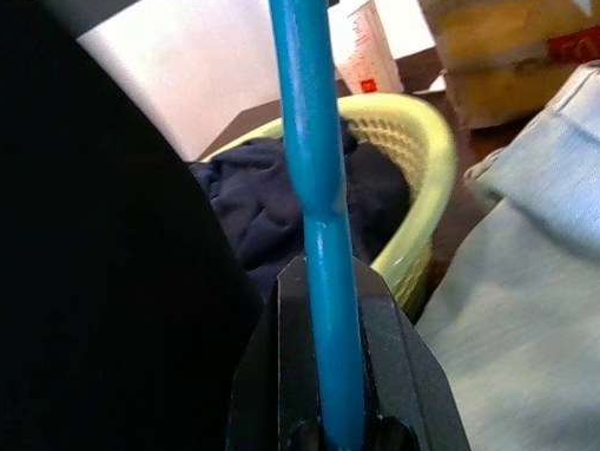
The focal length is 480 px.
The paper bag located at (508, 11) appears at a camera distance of three hundred eight millimetres.
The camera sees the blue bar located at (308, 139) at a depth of fifty-eight millimetres.
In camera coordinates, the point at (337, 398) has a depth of sixty-two millimetres.
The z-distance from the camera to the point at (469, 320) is two hundred twelve millimetres.
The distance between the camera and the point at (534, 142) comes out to two hundred thirty-seven millimetres.
